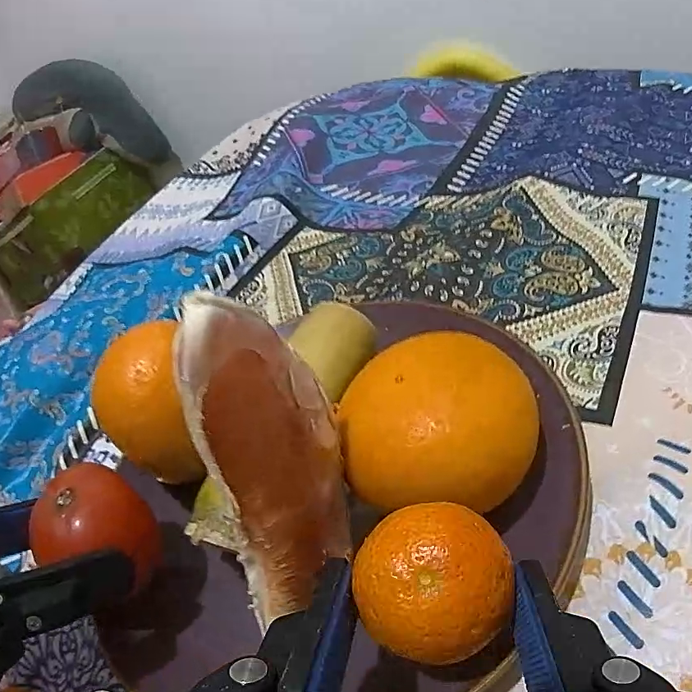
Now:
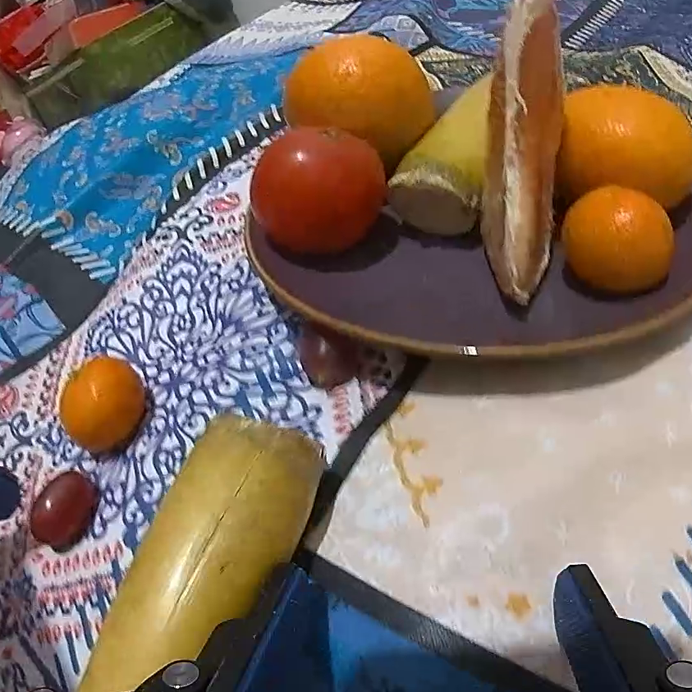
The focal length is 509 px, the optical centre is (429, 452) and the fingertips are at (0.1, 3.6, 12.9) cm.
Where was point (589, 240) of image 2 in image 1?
[378, 602]
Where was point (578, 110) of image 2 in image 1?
[370, 404]
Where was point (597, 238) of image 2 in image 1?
[385, 601]
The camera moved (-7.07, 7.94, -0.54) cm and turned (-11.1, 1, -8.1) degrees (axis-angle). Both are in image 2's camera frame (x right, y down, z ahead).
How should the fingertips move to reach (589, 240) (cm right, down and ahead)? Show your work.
Same point in image 1: (378, 602)
Lens distortion: too large to triangulate
Estimated depth ≈ 13.9 cm
Right of the camera ≈ 4.9 cm
Down from the camera ≈ -6.4 cm
From the fingertips = (right, down, depth) - fingertips = (4.9, -6.4, 13.9) - (0.1, 3.6, 12.9) = (4.8, -10.0, 1.0) cm
Is that point where the fingertips would close? no
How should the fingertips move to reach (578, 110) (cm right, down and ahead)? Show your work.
Same point in image 1: (370, 404)
Lens distortion: too large to triangulate
Estimated depth ≈ 14.8 cm
Right of the camera ≈ 5.4 cm
Down from the camera ≈ -12.4 cm
From the fingertips = (right, down, depth) - fingertips = (5.4, -12.4, 14.8) - (0.1, 3.6, 12.9) = (5.3, -16.0, 1.9) cm
Is that point where the fingertips would close? no
